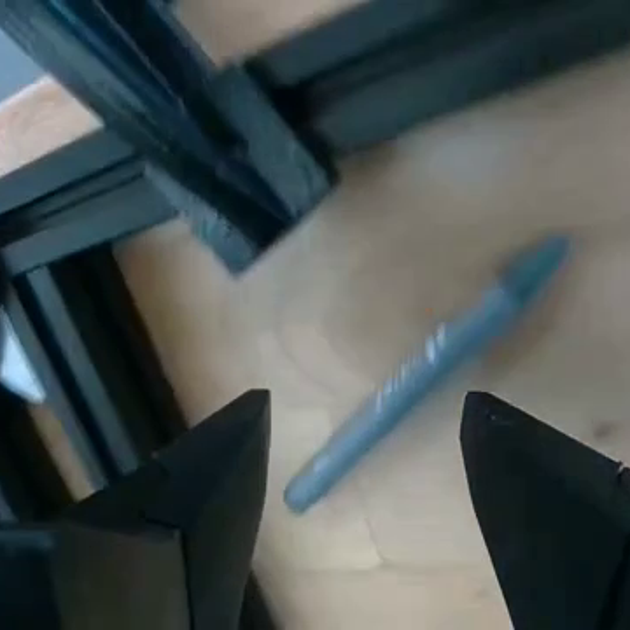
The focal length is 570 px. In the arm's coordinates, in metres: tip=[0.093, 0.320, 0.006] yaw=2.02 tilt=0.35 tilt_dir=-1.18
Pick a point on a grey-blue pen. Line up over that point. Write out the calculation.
Grey-blue pen: at (427, 371)
Spot straight below the gripper: (391, 384)
Error right in the image ≈ 0.008 m
Error up in the image ≈ 0.005 m
Image right, in the arm's axes = (cos(yaw), sin(yaw)) = (cos(2.02), sin(2.02)) = (-0.434, 0.901)
Image up, in the arm's axes = (-sin(yaw), cos(yaw)) = (-0.901, -0.434)
Move = error right × image right + error up × image up = 0.008 × (-0.434, 0.901) + 0.005 × (-0.901, -0.434) = (-0.008, 0.005) m
Target = tip + move = (0.093, 0.320) + (-0.008, 0.005) = (0.085, 0.325) m
Length of the move = √((-0.008)² + 0.005²) = 0.009 m
Lined up before moving (within 0.02 m)? 0.009 < 0.02, so yes
